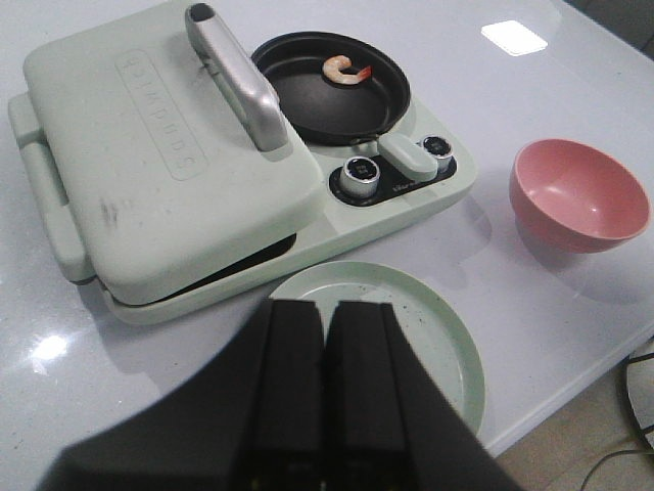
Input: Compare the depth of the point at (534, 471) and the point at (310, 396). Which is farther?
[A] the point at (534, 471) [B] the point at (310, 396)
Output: [A]
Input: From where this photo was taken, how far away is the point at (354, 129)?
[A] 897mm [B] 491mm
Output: [B]
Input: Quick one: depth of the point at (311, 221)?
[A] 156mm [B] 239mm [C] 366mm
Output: [C]
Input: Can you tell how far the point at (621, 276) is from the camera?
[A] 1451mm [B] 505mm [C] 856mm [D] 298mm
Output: [B]
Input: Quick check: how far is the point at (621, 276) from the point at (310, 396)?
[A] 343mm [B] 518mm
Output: [B]
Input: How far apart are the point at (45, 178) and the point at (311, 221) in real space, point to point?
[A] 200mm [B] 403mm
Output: [A]
